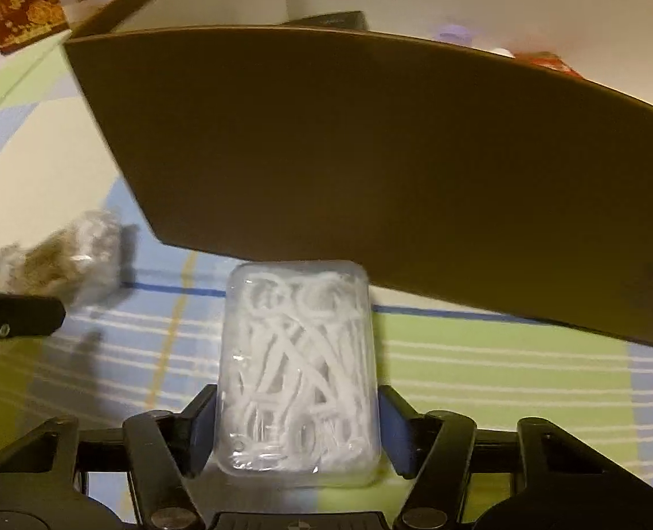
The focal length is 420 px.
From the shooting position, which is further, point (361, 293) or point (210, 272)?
point (210, 272)

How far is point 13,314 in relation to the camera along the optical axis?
0.133 meters

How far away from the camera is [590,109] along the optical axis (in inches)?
3.61

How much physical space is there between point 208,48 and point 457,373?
0.153 m

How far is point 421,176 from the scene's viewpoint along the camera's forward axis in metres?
0.131

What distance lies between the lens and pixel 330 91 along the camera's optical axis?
113 millimetres

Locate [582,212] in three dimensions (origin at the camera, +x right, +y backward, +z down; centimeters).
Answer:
(8.4, -12.2, -1.8)

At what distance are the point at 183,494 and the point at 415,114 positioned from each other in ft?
0.347

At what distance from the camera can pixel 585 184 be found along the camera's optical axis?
11.3 cm

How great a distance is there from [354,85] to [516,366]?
135 mm

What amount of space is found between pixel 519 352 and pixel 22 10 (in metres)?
0.591

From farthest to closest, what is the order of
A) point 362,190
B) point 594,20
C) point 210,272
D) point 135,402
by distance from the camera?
point 594,20, point 210,272, point 135,402, point 362,190

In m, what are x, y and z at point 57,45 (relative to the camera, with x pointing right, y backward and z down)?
(-0.303, -0.375, -0.261)

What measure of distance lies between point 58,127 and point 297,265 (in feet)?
0.838

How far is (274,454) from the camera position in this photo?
0.386 ft

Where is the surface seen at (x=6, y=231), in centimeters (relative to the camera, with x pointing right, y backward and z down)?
(-20.7, -22.1, -2.5)

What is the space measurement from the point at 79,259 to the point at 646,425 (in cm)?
28.1

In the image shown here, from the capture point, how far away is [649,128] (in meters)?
0.088

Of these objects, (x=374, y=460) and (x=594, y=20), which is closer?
(x=374, y=460)

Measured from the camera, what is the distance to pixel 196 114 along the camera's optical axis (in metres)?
0.130

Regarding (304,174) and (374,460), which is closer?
(374,460)

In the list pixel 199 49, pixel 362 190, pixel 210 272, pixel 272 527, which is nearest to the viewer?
pixel 272 527

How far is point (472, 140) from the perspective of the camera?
0.113 m
